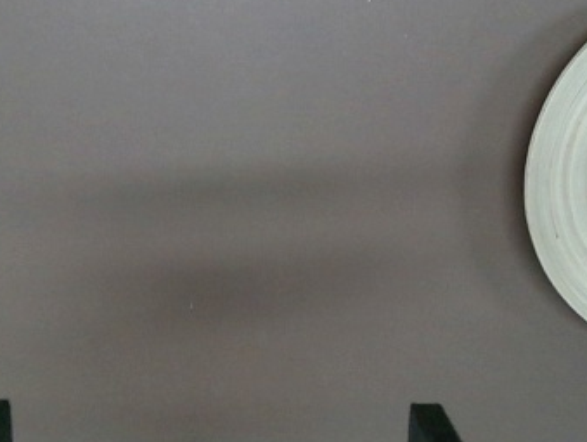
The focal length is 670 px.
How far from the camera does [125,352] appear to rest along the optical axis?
0.577m

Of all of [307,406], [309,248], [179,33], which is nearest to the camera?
[179,33]

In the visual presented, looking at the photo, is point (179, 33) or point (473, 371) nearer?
point (179, 33)

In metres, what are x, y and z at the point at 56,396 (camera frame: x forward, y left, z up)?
(0.584, 0.206, -0.151)

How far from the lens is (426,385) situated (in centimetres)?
60.2

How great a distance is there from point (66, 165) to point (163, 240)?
0.324 feet

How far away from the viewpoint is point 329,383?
1.954 ft

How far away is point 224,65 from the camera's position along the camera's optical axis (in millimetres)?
515

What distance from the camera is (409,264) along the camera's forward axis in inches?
22.46

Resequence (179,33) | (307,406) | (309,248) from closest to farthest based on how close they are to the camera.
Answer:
(179,33)
(309,248)
(307,406)

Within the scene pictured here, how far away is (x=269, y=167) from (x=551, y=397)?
1.059 feet

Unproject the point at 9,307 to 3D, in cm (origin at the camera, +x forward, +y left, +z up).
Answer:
(56.0, 24.0, -7.3)

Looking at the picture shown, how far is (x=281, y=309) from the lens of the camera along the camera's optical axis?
0.574 metres

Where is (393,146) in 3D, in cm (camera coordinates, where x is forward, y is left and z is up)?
(54.3, -8.0, 6.1)

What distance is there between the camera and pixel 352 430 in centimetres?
60.9

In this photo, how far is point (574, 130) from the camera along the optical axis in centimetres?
52.6

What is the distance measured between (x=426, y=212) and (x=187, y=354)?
0.234 metres

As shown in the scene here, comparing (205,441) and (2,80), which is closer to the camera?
(2,80)

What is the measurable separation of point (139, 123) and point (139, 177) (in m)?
0.044

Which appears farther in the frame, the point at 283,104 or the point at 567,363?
the point at 567,363

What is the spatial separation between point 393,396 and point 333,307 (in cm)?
9.9

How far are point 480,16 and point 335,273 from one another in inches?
9.30

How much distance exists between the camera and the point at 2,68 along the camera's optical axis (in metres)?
0.507
